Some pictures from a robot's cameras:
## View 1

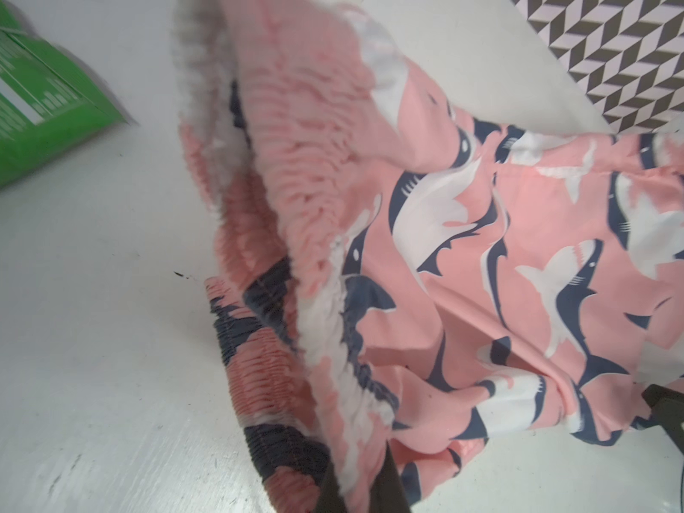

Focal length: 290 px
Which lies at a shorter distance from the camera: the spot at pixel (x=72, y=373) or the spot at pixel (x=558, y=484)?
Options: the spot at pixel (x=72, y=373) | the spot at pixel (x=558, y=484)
the spot at pixel (x=72, y=373)

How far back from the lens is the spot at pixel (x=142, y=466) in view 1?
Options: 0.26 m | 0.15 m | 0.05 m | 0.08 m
0.15 m

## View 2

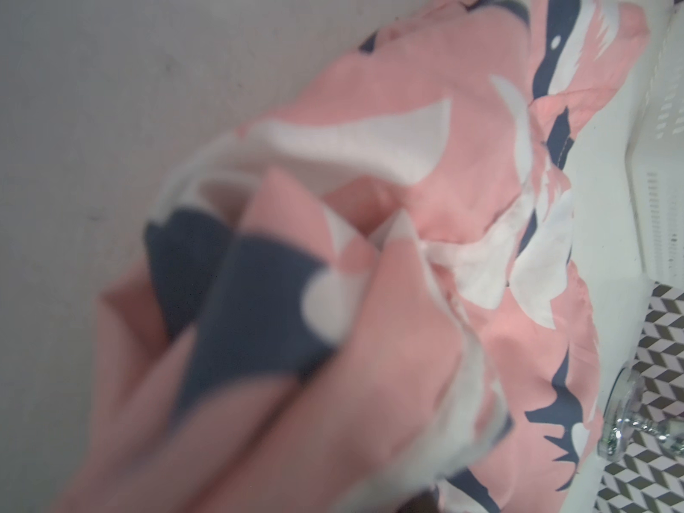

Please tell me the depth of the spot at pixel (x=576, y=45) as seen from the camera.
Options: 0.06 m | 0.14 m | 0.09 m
0.14 m

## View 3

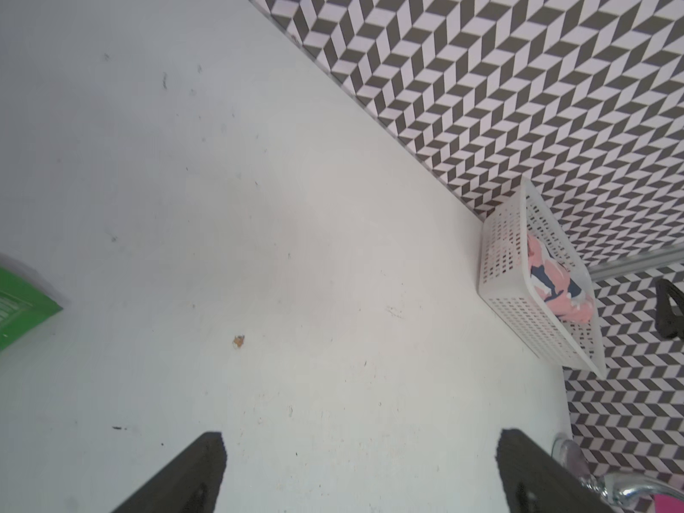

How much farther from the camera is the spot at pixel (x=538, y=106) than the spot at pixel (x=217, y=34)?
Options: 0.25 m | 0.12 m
0.12 m

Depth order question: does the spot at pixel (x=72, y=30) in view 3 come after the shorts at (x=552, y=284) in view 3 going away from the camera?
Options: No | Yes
No

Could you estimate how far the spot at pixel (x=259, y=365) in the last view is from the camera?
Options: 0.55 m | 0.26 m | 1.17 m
0.26 m

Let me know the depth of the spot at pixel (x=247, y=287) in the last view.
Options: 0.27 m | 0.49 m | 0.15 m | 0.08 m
0.27 m

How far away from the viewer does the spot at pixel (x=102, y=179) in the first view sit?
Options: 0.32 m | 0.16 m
0.16 m

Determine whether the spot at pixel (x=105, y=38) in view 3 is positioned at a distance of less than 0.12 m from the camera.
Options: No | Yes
No

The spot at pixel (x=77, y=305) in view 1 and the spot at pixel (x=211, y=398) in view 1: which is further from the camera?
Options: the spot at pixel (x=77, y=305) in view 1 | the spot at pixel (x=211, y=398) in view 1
the spot at pixel (x=211, y=398) in view 1

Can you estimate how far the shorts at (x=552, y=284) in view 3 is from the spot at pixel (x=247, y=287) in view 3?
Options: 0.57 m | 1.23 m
0.57 m

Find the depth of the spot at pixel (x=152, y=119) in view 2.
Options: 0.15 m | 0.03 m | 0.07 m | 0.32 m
0.07 m

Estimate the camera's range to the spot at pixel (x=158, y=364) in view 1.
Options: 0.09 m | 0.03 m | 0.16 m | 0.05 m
0.16 m

